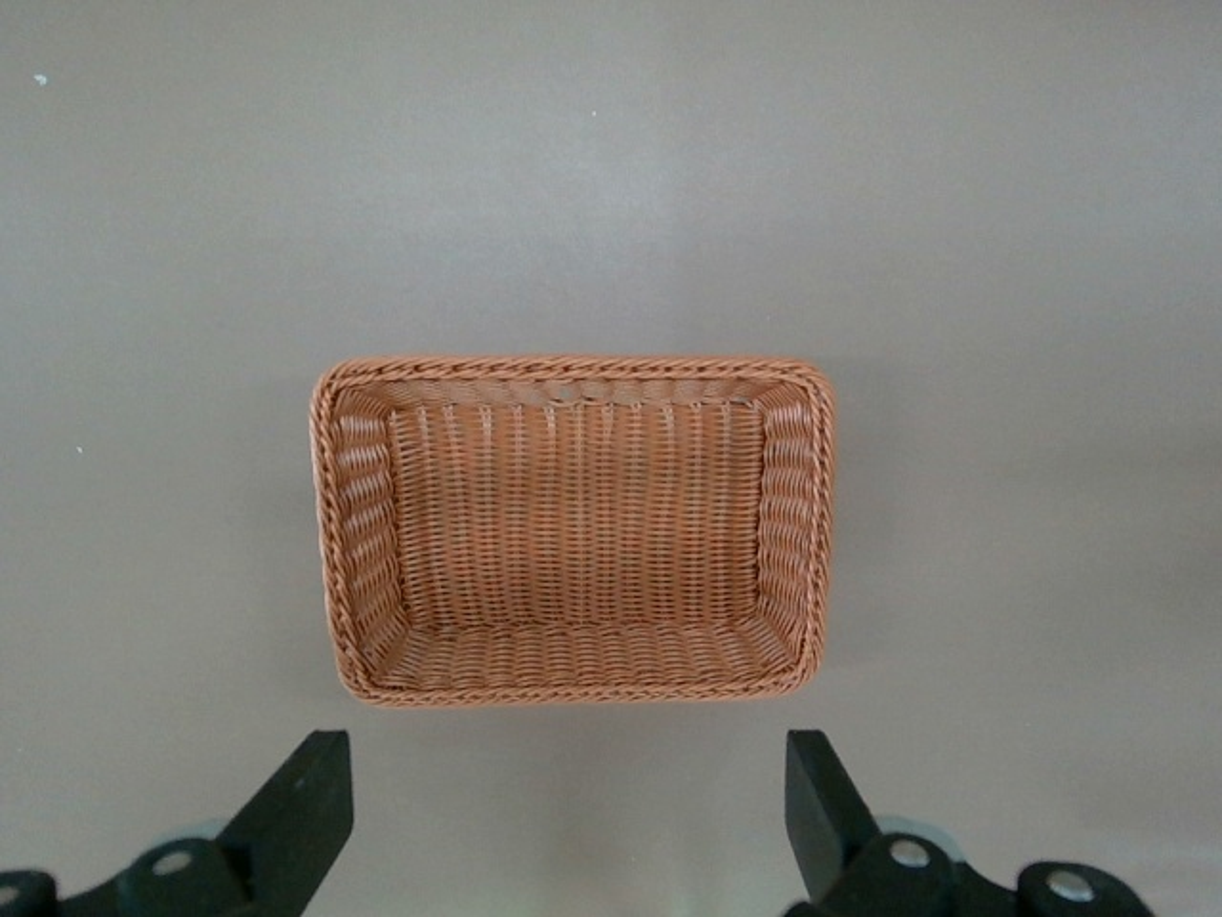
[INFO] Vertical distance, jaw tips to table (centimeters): 39.0
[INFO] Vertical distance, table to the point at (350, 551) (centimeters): 4.8
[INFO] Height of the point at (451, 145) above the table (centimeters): 0.0
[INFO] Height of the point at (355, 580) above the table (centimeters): 4.7
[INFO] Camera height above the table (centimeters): 53.8
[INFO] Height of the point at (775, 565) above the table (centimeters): 1.5
